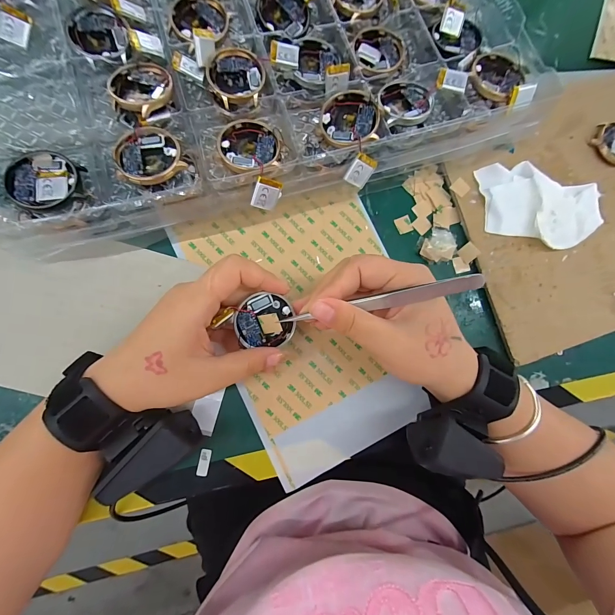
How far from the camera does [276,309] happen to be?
22.5cm

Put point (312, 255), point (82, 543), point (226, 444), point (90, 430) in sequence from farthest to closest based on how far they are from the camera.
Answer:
point (82, 543) > point (312, 255) > point (226, 444) > point (90, 430)

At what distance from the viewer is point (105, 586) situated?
2.752ft

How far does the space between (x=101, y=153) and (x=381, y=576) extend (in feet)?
1.10

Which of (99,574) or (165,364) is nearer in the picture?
(165,364)

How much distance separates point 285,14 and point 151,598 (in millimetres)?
1272

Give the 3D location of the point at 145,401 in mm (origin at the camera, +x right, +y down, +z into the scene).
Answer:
(-100, 58, 187)

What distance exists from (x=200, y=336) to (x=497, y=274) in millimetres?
264

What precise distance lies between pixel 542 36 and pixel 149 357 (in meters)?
0.53

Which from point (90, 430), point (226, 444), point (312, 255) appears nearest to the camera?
point (90, 430)

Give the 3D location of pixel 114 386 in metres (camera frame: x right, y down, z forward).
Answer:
(-0.117, 0.048, 0.184)

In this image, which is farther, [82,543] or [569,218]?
[82,543]

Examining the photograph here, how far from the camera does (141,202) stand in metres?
0.22

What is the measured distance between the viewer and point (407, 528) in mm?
330

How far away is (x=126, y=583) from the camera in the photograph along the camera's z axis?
2.782 ft

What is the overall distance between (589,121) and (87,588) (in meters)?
1.41

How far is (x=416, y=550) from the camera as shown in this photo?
0.26 m

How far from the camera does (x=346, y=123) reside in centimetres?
23.5

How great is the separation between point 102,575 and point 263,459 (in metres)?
1.01

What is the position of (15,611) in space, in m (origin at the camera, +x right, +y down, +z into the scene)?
(-0.189, 0.197, 0.197)

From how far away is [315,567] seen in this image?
19.6 centimetres

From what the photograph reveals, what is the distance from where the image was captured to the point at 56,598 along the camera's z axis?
81.3 centimetres

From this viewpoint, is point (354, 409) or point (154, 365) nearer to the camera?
point (154, 365)
